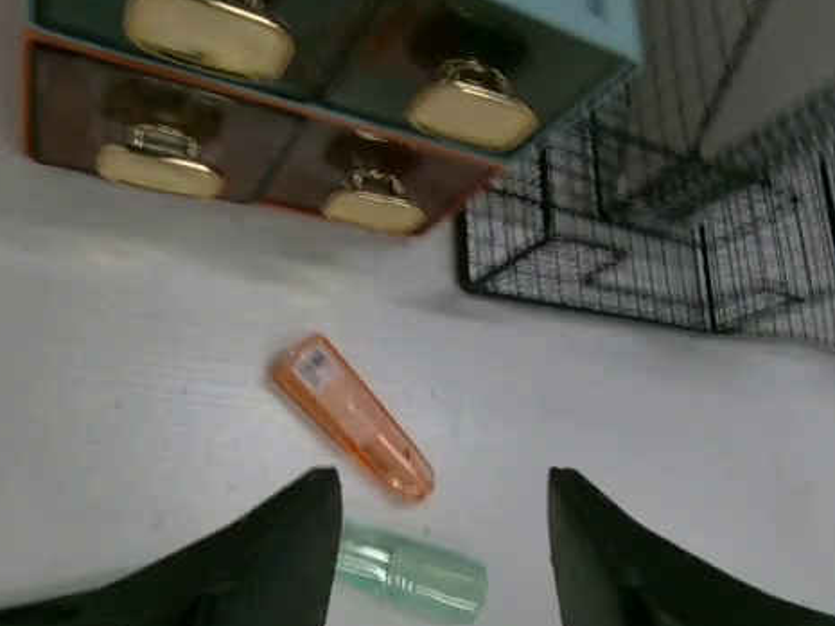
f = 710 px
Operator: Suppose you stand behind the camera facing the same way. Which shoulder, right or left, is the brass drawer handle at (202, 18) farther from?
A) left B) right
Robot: B)
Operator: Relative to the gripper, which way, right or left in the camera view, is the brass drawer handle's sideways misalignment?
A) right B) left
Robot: B)
